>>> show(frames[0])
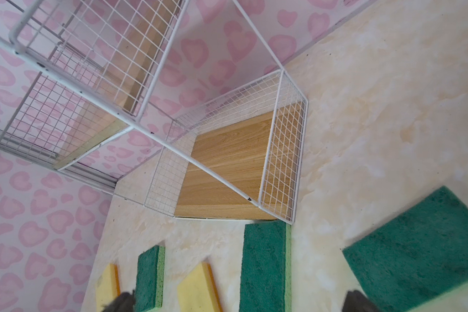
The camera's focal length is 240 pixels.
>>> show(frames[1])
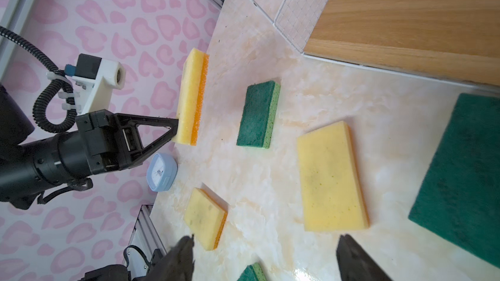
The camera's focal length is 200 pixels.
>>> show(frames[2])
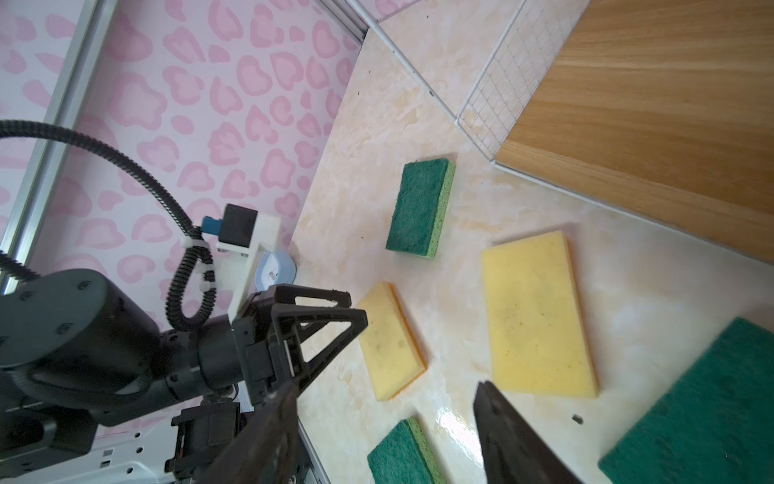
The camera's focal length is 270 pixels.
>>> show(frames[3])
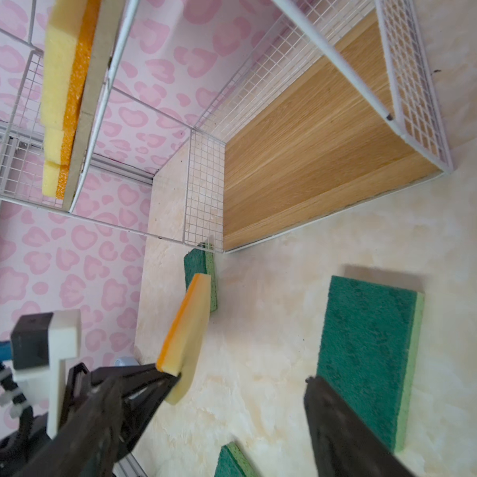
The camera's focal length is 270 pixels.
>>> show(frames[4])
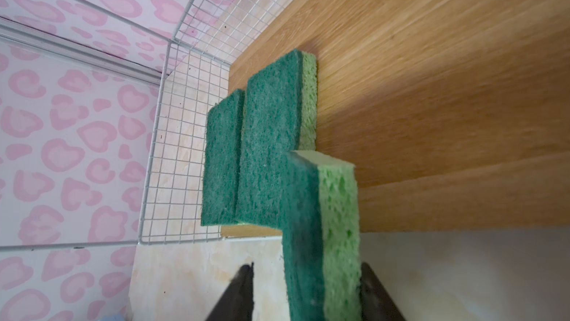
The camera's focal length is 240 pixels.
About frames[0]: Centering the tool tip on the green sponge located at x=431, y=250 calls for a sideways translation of 17.4 cm to the right.
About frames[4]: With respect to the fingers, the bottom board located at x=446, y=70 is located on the right.
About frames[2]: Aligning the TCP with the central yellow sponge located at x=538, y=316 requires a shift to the right.
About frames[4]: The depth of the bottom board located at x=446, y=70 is 11.4 cm.
